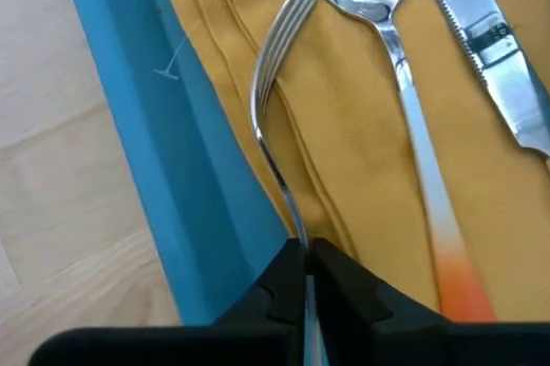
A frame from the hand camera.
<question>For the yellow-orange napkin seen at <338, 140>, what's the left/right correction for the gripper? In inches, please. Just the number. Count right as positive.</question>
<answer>+0.4</answer>
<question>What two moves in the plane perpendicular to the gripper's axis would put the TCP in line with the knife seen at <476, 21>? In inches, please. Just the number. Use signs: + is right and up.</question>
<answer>(+2.1, +2.7)</answer>
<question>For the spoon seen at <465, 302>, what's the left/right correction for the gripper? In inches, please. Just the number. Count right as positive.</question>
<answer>+1.9</answer>
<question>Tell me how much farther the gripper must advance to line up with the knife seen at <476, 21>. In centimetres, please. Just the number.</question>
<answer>2.1</answer>
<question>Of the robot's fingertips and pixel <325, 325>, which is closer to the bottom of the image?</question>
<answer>pixel <325, 325></answer>
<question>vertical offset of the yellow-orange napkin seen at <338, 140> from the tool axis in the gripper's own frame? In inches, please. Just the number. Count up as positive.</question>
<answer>+1.3</answer>
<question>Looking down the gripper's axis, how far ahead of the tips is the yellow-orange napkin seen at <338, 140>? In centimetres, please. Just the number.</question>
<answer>0.8</answer>
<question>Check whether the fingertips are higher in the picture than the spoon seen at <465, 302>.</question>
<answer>yes</answer>
